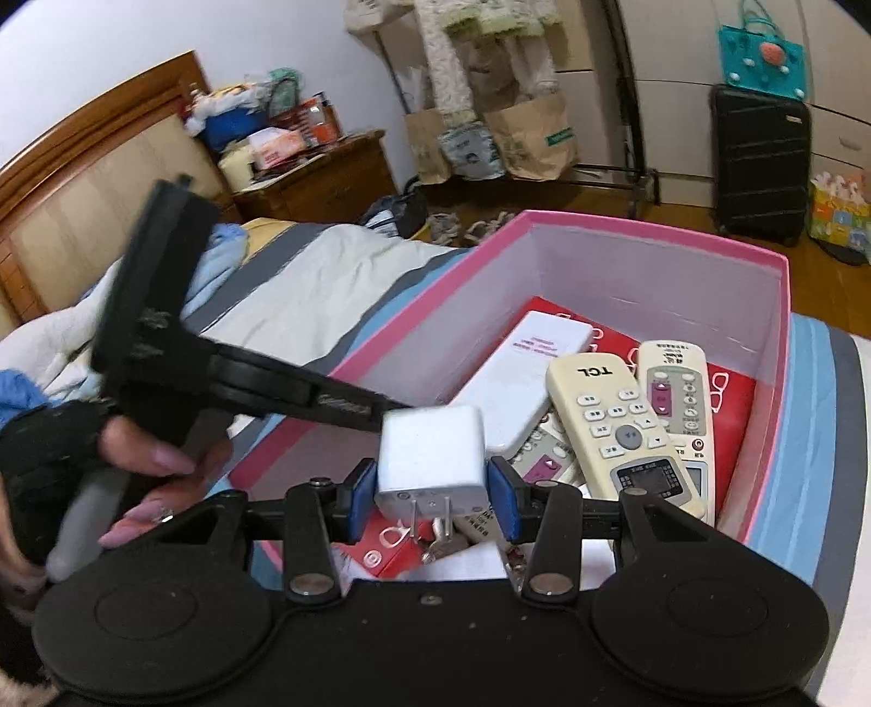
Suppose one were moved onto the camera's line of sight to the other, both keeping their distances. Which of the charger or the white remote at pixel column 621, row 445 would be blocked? the white remote
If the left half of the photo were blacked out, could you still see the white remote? yes
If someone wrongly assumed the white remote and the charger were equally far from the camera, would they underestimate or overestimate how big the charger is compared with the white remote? overestimate
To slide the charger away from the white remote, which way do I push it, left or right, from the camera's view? left
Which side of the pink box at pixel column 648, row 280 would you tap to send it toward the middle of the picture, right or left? right
